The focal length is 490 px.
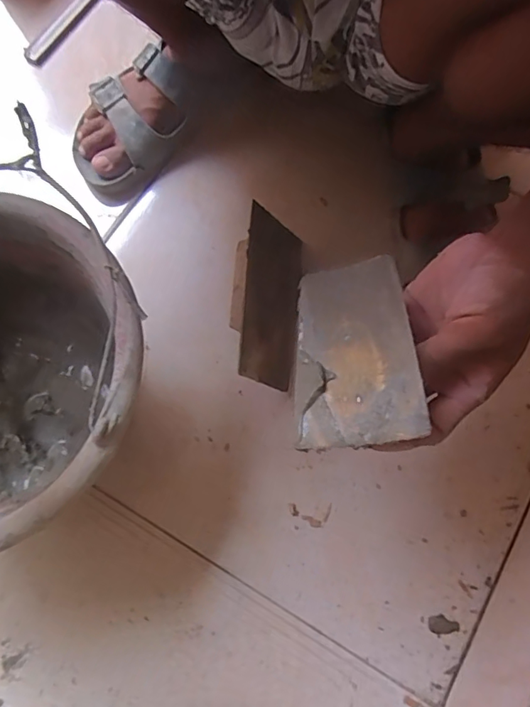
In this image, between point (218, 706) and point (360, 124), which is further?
point (360, 124)

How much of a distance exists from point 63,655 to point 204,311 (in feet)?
1.092

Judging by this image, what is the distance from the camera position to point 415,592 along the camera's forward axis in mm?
442

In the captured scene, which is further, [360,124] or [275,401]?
[360,124]

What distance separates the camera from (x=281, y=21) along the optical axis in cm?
41.2

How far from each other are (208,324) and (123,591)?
0.257m

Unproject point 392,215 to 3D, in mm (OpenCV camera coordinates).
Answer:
(132, -142, 506)

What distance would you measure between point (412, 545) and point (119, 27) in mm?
659

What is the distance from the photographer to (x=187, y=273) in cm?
51.3

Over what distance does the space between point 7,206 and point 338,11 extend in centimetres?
29.8

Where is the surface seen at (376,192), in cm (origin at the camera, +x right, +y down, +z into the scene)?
(11.9, -17.2, 52.4)

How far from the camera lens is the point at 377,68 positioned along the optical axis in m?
0.380

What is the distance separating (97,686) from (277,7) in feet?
1.918

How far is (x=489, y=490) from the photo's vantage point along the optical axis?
0.464m

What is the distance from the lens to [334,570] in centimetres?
44.4

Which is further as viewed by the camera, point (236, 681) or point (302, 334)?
point (236, 681)

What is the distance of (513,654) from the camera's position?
0.375 m

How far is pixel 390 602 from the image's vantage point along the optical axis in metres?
0.440

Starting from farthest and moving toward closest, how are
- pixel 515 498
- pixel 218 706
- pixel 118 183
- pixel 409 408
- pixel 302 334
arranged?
pixel 118 183 → pixel 515 498 → pixel 218 706 → pixel 302 334 → pixel 409 408

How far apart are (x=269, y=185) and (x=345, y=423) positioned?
37.6cm

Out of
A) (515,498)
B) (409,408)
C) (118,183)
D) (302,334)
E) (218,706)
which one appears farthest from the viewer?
(118,183)

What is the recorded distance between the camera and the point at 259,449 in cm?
47.0

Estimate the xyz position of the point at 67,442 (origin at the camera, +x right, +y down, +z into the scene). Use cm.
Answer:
(-17.7, 8.0, 43.9)
